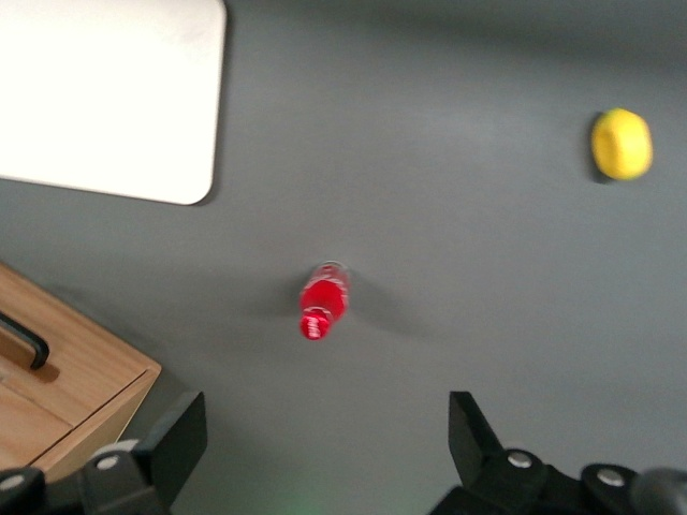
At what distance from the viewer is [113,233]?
57.7 centimetres

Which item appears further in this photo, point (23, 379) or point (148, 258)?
point (148, 258)

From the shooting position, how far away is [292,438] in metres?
0.63

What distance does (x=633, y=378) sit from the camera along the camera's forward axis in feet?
1.93

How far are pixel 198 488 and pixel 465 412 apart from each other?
2.228 feet

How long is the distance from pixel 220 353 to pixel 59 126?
1.244ft

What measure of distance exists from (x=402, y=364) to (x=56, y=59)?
619 mm

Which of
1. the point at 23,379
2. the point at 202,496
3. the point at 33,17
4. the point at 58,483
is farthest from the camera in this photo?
the point at 202,496

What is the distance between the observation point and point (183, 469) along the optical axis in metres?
0.12

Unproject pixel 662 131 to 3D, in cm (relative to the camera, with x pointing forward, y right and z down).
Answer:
(52.4, 40.2, -16.2)

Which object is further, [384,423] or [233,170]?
[384,423]

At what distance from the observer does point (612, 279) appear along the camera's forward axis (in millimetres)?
562

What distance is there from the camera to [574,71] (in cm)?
51.4

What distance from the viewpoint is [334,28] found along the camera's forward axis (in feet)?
1.69

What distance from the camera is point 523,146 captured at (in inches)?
21.02

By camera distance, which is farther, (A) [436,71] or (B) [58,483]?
(A) [436,71]

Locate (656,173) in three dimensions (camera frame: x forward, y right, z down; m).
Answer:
(0.534, 0.401, -0.110)

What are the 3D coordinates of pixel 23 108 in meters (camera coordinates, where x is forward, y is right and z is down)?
(0.546, -0.434, -0.199)

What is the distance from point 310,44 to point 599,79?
366 millimetres

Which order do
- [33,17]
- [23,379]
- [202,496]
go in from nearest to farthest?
[23,379] → [33,17] → [202,496]

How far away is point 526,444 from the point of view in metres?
0.61

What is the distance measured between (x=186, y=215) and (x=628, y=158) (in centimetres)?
56.4

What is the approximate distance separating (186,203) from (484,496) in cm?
55.3
